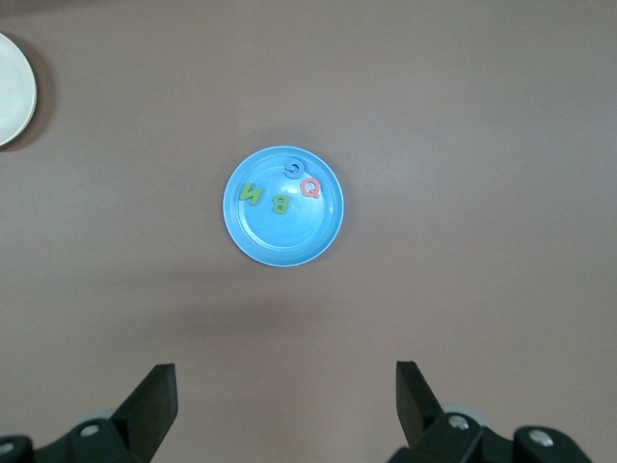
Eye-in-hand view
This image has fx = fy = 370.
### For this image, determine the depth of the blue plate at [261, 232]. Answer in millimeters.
Relative to the camera, the blue plate at [261, 232] sits at a depth of 634 millimeters.

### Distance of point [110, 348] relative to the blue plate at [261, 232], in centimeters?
Taking depth into account, the blue plate at [261, 232] and point [110, 348] are 33.6 centimeters apart.

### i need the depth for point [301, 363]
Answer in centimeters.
Point [301, 363] lies at roughly 65.2 centimeters from the camera.

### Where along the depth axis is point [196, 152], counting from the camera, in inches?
In this image, the depth of point [196, 152] is roughly 24.9 inches.

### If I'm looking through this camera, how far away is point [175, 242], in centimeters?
The estimated depth of point [175, 242] from the camera is 64.0 centimeters.

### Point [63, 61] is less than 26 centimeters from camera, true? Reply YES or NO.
NO

